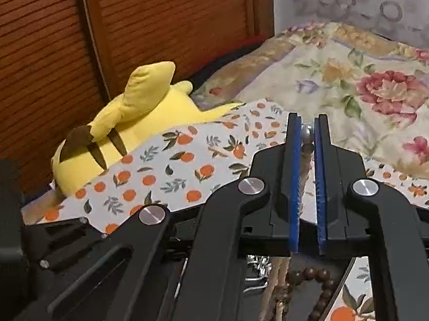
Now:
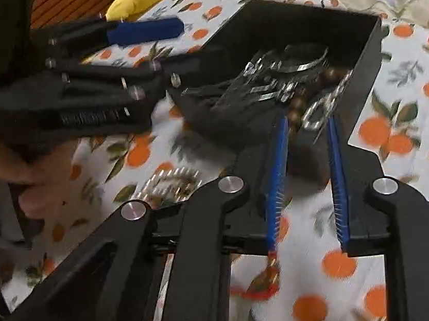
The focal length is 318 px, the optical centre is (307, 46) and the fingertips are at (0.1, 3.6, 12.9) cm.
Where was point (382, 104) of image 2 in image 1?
[351, 296]
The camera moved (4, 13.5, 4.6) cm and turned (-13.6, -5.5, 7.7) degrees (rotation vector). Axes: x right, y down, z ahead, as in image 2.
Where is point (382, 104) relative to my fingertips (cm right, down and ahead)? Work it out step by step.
In image 1: (351, 296)
Lens distortion: too large to triangulate
Estimated depth ≈ 24.8 cm
Right of the camera ≈ 6.1 cm
Down from the camera ≈ 4.7 cm
From the fingertips = (right, down, depth) - fingertips = (6.1, 4.7, 24.8) - (0.1, 3.6, 12.9) = (6.0, 1.1, 11.9) cm
Between the fingers? no
